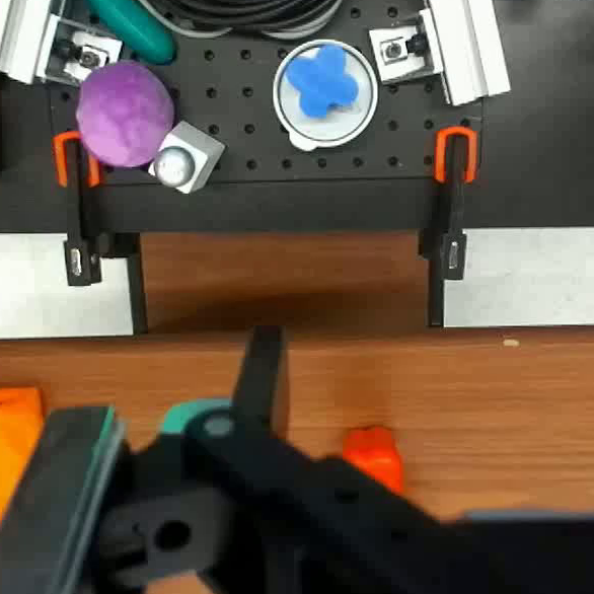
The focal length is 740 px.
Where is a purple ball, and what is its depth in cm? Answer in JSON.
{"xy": [127, 104], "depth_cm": 46.8}
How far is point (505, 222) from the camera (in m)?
0.55
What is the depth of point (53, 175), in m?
0.53
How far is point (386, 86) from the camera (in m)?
0.52
